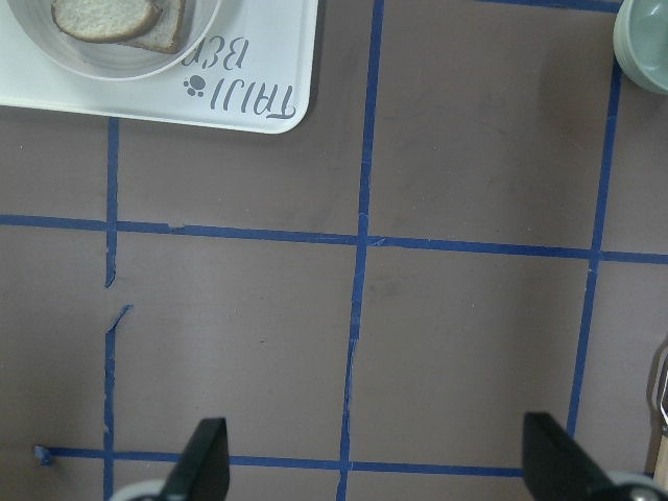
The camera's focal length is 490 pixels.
Input: Estimate the left/right move needed to align the gripper with the bread @ (100, 21). Measure in m.
Output: 0.214 metres left.
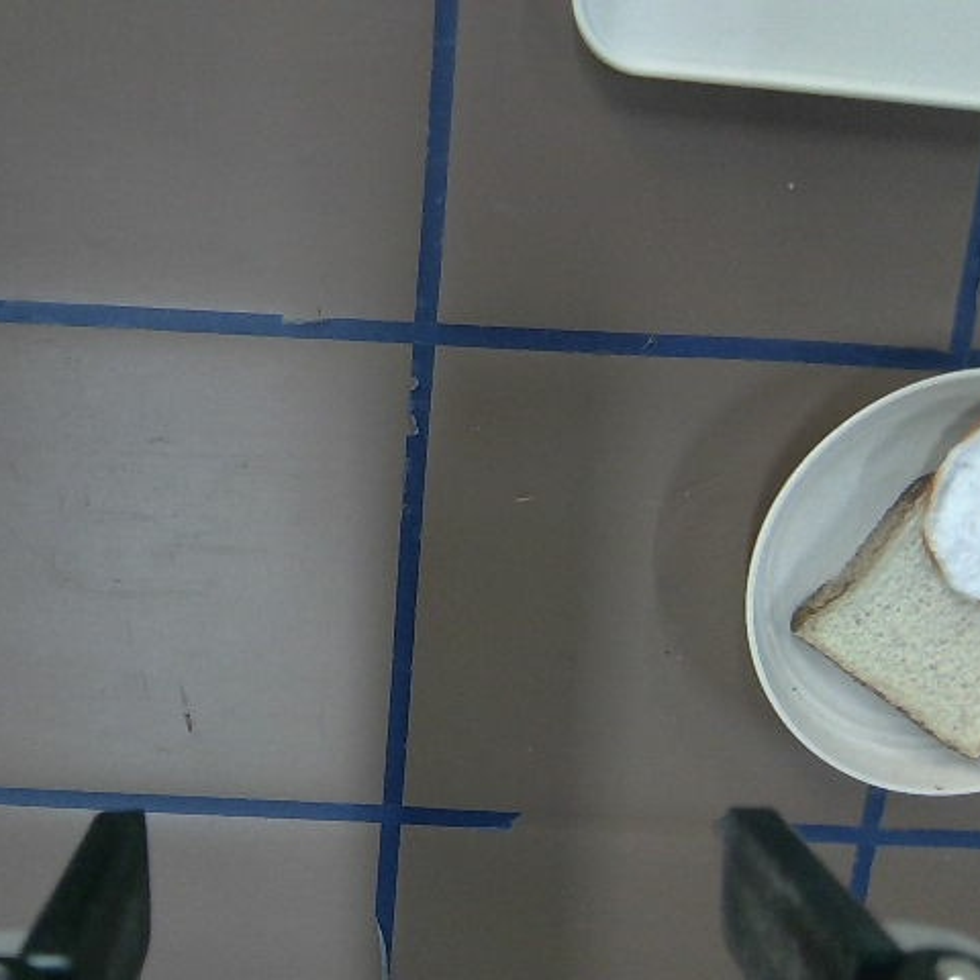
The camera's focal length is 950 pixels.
Input: Estimate the left/right move needed to align the gripper with the bread @ (923, 644). Measure in m.
Output: 0.245 metres right.
